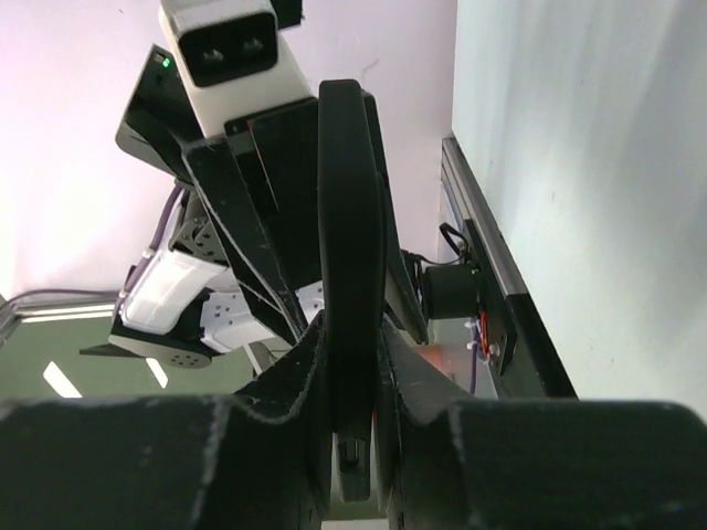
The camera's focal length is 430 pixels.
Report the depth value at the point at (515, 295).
41.3cm
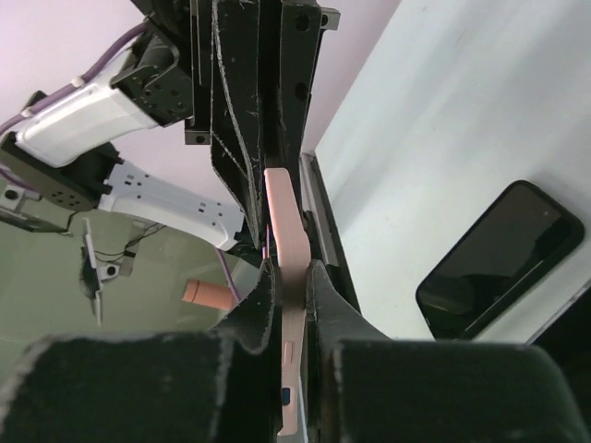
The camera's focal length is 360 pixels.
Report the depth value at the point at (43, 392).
3.1cm
